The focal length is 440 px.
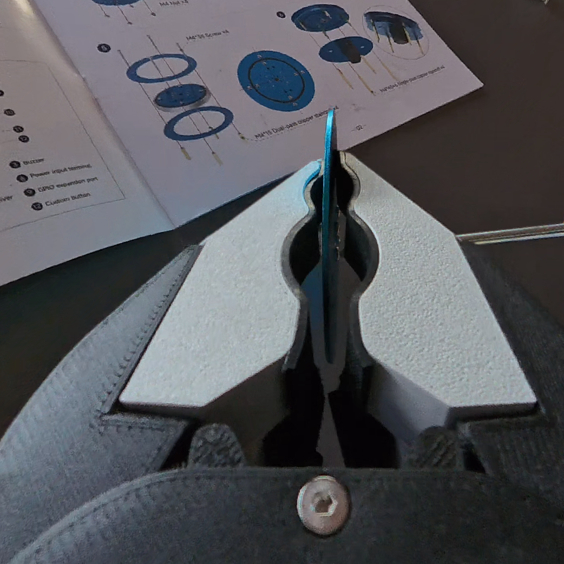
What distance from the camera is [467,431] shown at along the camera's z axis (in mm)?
63

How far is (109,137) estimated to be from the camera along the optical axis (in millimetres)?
175

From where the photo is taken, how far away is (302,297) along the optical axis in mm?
85

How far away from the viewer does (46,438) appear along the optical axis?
0.071m

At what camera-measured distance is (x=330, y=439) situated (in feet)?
0.538

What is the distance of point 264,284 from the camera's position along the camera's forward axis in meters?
0.088

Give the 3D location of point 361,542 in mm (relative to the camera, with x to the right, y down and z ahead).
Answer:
(9, 27, 53)

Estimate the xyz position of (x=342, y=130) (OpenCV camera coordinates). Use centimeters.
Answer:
(3.2, -7.7, 20.8)

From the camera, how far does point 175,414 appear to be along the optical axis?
71 mm

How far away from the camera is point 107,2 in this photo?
0.196m

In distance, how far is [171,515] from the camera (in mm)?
57

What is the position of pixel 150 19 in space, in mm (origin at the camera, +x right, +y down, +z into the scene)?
(-62, -127, 199)
